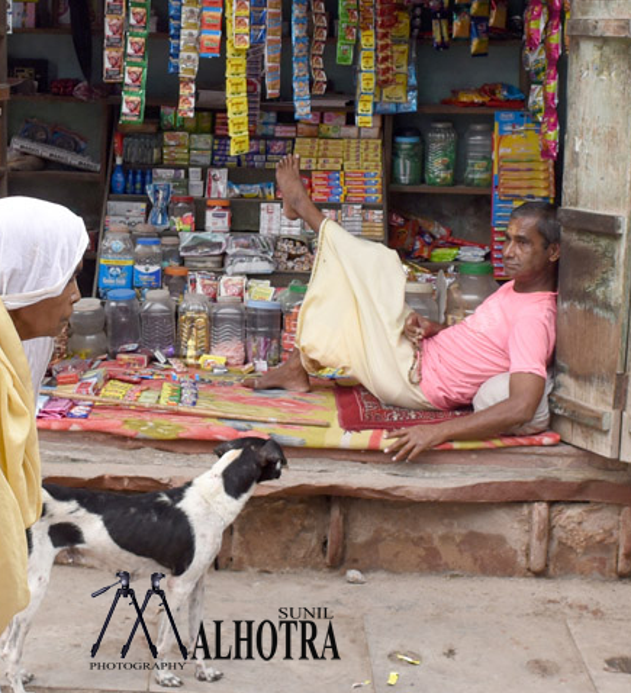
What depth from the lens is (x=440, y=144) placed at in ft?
25.6

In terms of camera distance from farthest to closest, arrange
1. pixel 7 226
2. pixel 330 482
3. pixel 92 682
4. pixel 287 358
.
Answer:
1. pixel 287 358
2. pixel 330 482
3. pixel 92 682
4. pixel 7 226

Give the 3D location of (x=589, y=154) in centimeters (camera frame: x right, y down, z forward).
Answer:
(97, -68, 507)

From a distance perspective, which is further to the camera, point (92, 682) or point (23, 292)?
point (92, 682)

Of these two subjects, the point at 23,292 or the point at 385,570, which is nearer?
the point at 23,292

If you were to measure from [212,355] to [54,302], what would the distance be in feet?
12.4

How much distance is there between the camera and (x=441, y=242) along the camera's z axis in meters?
7.81

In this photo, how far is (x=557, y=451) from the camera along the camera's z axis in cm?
528

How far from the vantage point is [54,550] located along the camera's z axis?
4.25m

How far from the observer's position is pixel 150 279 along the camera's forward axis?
6901 millimetres

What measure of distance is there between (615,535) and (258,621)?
1.38m

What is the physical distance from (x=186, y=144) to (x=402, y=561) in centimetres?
311

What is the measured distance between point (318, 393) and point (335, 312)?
1.23 ft

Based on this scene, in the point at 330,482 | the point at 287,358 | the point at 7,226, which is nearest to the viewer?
the point at 7,226

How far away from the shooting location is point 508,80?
26.2 feet

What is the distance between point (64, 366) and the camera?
6.20 meters

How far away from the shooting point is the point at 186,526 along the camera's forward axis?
429 cm

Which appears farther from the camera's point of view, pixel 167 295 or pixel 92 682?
pixel 167 295

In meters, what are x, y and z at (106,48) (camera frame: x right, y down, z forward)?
(-0.99, -1.41, 6.73)

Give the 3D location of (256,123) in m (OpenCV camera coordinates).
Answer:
(-0.31, -1.17, 7.51)

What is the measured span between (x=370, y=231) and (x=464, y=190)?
673 mm

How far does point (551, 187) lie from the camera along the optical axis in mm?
7476

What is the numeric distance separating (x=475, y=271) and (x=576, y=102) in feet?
7.41
